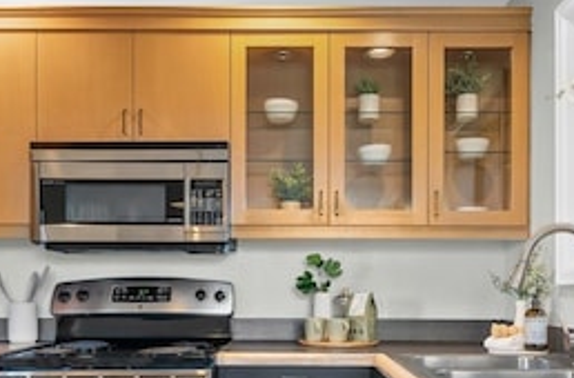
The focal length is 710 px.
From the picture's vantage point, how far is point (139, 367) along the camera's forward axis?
232cm

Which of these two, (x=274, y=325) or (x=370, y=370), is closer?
(x=370, y=370)

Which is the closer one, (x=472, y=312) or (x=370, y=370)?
(x=370, y=370)

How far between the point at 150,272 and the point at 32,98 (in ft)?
2.70

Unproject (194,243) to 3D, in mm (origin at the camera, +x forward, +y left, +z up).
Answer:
(2735, 353, -217)

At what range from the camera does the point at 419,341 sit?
2.91 meters

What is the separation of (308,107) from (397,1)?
1.85ft

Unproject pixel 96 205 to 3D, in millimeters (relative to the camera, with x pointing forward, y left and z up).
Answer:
(2765, 727, -74)

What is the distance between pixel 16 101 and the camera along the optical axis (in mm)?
2850

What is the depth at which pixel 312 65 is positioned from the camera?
2.84 meters

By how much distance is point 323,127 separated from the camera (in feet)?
9.17

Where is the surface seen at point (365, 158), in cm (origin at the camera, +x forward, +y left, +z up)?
(281, -32, 11)

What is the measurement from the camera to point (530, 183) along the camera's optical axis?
8.86 feet

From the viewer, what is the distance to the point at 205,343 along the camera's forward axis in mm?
2862

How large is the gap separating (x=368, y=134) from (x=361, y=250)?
51 centimetres

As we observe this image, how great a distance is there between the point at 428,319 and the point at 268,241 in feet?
2.50

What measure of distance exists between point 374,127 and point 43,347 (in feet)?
5.06

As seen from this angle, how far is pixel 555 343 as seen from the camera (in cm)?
233

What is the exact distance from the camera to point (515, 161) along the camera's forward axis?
8.95 feet

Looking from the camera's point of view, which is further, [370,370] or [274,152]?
[274,152]

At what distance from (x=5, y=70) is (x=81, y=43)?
1.02 ft
